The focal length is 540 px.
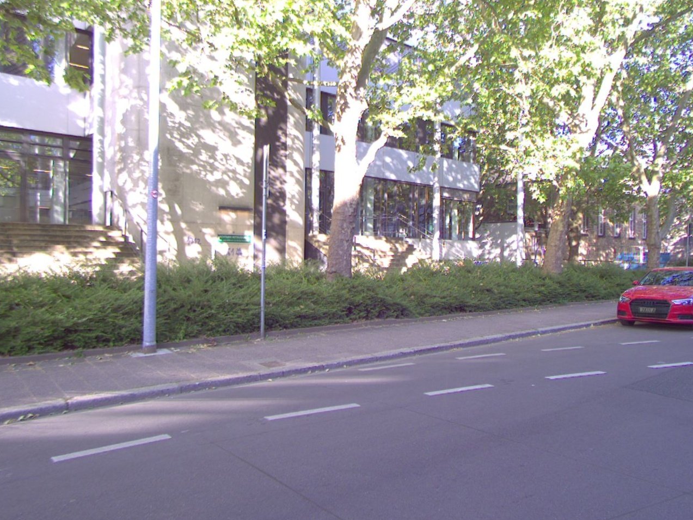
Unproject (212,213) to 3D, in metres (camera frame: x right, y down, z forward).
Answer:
(-4.37, -1.45, 17.48)

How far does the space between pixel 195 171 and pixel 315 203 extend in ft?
18.6

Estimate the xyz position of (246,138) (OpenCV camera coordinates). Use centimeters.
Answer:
(-340, -398, 1823)

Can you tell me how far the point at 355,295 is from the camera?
10.9 metres

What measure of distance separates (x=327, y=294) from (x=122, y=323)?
405cm

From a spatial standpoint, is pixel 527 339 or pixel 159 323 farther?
pixel 527 339

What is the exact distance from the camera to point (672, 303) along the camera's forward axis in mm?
12207

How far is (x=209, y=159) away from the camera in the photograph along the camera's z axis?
17360 mm

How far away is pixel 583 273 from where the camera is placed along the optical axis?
57.8ft

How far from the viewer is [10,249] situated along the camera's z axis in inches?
514

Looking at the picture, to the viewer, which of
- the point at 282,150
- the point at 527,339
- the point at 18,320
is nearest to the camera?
the point at 18,320

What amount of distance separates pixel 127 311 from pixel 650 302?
11181 mm

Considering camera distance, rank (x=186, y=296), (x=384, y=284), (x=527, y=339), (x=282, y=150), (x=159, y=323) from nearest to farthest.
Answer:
1. (x=159, y=323)
2. (x=186, y=296)
3. (x=527, y=339)
4. (x=384, y=284)
5. (x=282, y=150)

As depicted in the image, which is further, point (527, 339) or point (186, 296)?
point (527, 339)

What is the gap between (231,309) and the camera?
928 cm

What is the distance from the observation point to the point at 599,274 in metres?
19.8

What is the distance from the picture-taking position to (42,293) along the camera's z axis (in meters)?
7.85

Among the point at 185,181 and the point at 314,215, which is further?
the point at 314,215

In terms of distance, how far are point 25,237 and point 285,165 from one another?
8.57 m

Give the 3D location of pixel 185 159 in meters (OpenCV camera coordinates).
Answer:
(-5.05, -3.02, 16.84)

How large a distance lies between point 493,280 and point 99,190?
1181 centimetres

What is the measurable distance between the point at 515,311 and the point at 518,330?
3.22 metres

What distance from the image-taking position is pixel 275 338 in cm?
930
